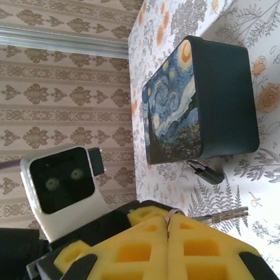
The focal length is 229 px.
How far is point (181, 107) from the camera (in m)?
0.252
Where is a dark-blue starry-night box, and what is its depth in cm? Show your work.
Location: (201, 105)
Opposite edges: (188, 35), (203, 158)
Span in pixels = sqrt((203 - 188)^2 + (158 - 35)^2) = 124 px
True span: about 12.7 cm
Depth = focal length * true span / span in pixels = 229 * 12.7 / 124 = 23.5 cm
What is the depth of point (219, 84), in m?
0.233
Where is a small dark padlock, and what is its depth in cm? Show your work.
Location: (208, 172)
Opposite edges: (189, 166), (222, 180)
Span in pixels = sqrt((222 - 189)^2 + (180 - 166)^2) = 36 px
True span: about 4.7 cm
Depth = focal length * true span / span in pixels = 229 * 4.7 / 36 = 29.9 cm
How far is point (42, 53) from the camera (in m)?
0.748
